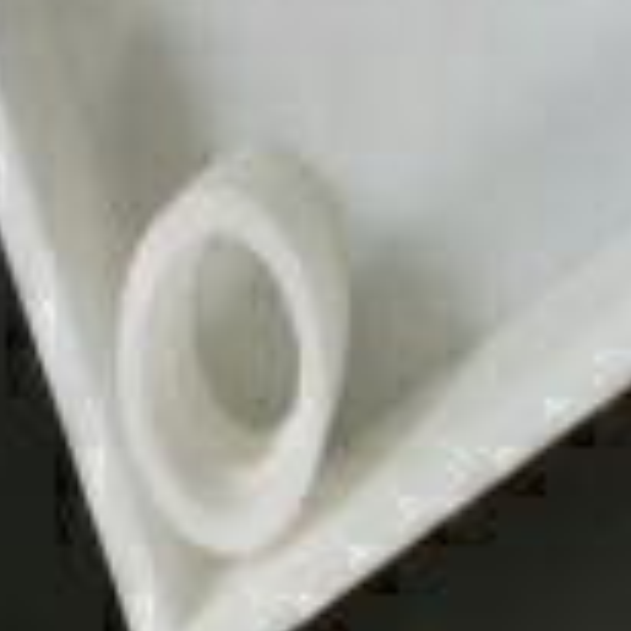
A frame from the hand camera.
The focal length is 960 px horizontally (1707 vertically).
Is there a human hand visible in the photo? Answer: No, there is no human hand in view.
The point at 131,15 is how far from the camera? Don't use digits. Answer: One hundred seventy millimetres
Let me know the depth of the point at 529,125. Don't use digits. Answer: One hundred sixty-one millimetres
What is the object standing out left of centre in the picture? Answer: A white hollow ring or tube
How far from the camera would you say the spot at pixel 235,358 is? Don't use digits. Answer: One hundred seventy-six millimetres
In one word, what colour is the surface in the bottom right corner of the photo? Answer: Black
